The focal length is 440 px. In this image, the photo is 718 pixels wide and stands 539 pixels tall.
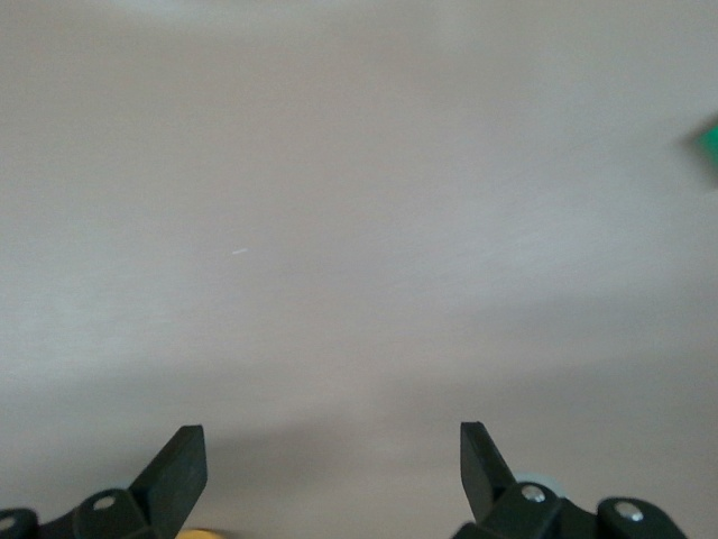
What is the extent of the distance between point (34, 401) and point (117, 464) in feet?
0.24

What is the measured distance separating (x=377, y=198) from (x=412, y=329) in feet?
0.34

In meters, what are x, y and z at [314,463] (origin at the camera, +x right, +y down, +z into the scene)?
(-0.034, 0.140, 0.316)

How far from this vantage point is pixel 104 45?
1.095ft

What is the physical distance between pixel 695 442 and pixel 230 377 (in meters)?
0.36

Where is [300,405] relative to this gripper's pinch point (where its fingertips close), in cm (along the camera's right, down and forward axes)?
(-3.4, 3.9, 15.5)

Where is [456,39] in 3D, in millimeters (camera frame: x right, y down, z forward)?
(77, -188, 350)

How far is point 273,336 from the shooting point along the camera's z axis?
0.32m

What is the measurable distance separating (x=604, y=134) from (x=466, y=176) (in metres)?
0.12

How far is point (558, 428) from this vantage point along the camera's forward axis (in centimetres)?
32.7

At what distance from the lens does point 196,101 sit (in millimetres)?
334

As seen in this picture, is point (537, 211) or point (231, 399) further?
point (537, 211)

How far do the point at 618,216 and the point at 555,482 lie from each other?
21.2cm

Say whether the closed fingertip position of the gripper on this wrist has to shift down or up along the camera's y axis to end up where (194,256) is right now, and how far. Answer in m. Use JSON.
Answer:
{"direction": "up", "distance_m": 0.071}

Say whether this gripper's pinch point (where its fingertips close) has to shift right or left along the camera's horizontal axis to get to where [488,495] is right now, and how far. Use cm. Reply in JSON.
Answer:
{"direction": "right", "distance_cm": 4.5}

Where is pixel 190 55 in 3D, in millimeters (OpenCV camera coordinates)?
(-134, -169, 337)

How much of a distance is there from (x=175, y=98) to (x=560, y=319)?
343 millimetres

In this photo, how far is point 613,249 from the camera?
341 millimetres

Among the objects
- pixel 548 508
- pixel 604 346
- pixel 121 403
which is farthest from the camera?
pixel 604 346

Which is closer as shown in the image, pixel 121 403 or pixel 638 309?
pixel 121 403

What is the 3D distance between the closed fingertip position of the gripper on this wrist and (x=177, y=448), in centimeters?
5.7

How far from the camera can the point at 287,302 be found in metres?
0.32

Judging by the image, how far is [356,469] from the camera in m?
0.32

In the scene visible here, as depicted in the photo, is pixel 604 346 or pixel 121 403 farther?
pixel 604 346

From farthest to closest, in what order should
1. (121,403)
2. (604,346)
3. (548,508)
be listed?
(604,346) → (121,403) → (548,508)

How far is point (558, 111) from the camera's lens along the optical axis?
34.9 cm

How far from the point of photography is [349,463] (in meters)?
0.32
